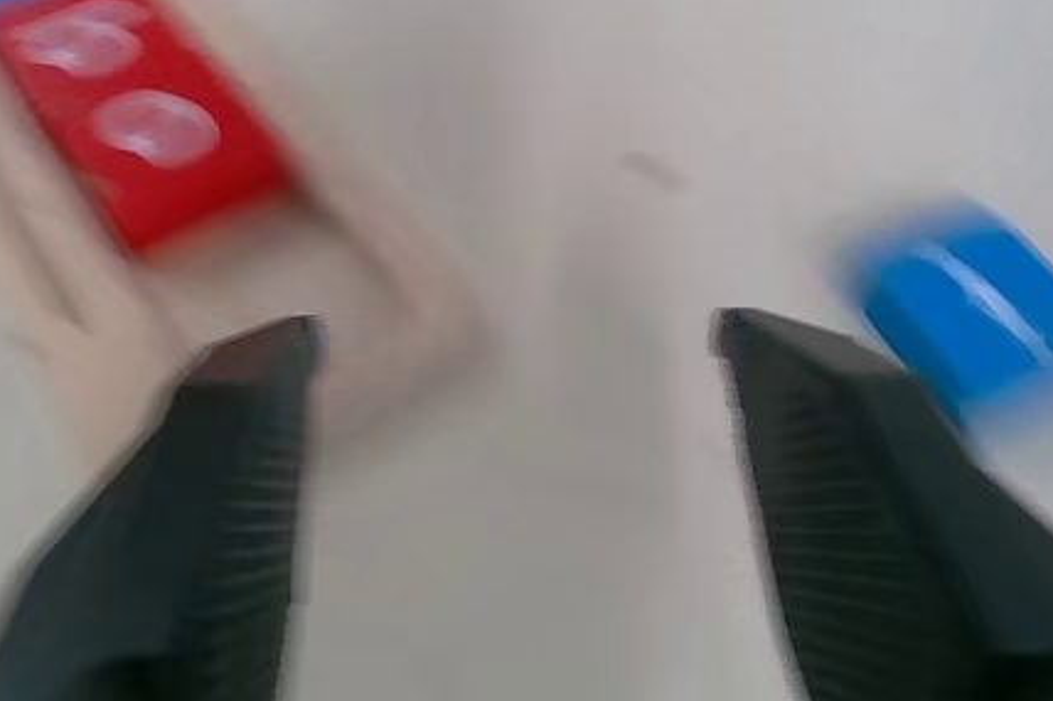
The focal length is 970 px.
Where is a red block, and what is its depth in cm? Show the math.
Location: (168, 146)
Edges: (61, 150), (203, 52)
Size in pixels = sqrt((203 - 61)^2 + (150 - 52)^2) = 173 px
True size ≈ 2.9 cm
Depth = focal length * true size / size in pixels = 970 * 2.9 / 173 = 16.3 cm
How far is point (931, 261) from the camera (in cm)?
15.1
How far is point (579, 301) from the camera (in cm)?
15.6
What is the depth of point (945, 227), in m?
0.157
